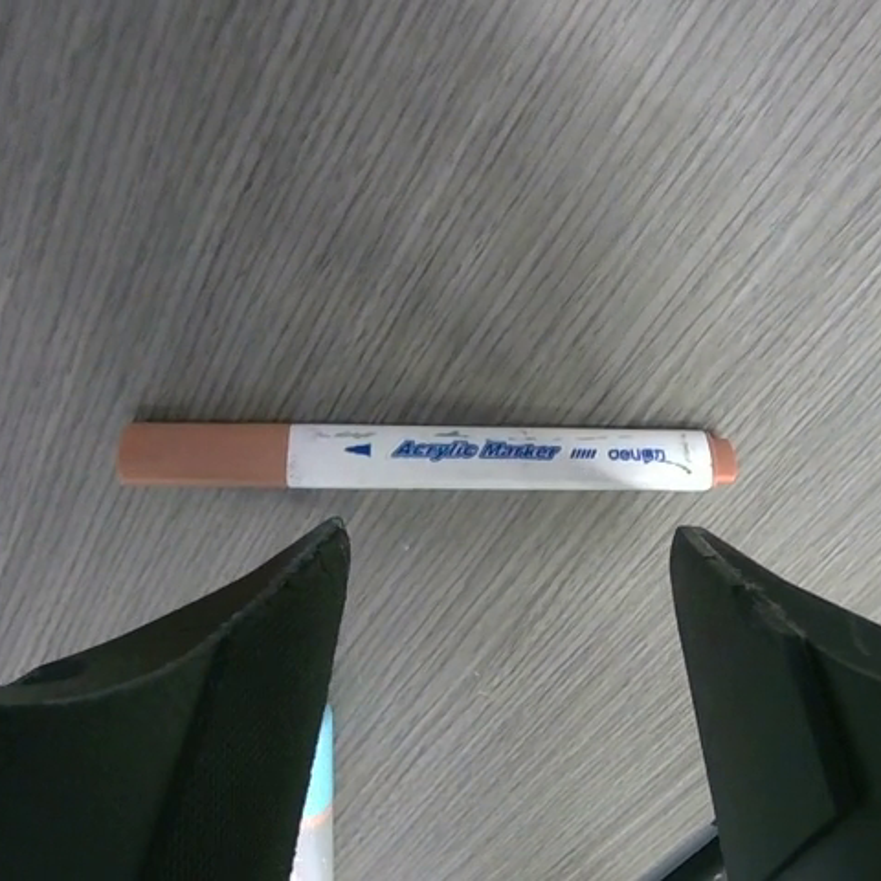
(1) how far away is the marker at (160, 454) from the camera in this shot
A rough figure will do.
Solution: Its depth is about 13 centimeters.
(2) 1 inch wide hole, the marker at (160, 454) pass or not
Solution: Yes
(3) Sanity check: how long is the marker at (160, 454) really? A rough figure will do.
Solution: Roughly 12 centimeters.
